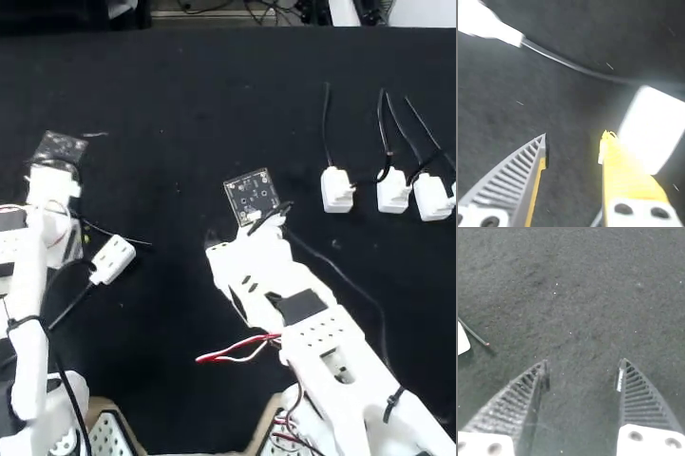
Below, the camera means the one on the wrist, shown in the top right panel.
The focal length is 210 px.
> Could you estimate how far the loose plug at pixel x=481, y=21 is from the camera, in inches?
The depth is 5.7 inches.
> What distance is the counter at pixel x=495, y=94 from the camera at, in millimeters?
I'd estimate 156 millimeters.
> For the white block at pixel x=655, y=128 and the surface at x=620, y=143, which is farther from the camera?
I'd go with the white block at pixel x=655, y=128.
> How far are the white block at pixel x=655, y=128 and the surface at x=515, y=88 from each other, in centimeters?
Close to 10.1 centimeters.
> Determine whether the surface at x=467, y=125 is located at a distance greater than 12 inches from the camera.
No.
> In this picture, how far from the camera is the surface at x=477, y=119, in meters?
It's 0.161 meters away.
